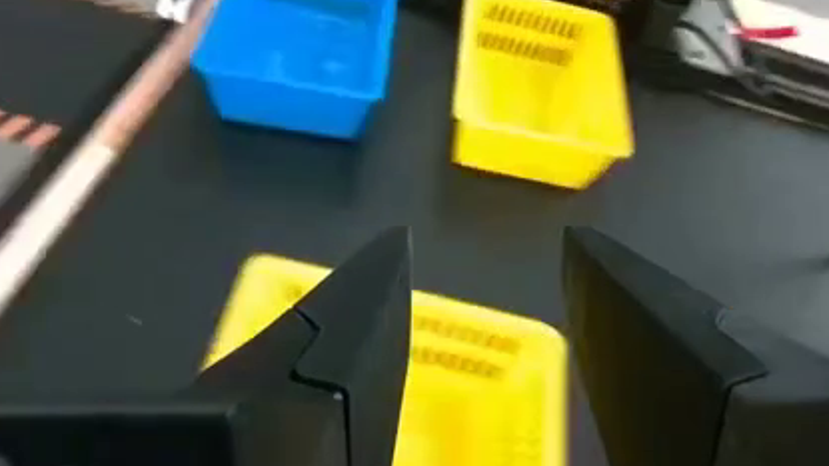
Q1. Set the gripper width for the yellow basket at 540,93: how wide is it? (in meters)
A1. 0.118

Q2. What depth does the camera see the blue basket at 292,55 at? (in meters)
A2. 0.482

Q3. How far away does the yellow basket at 540,93 sit from the point where this was shot? (in meters)
A3. 0.519

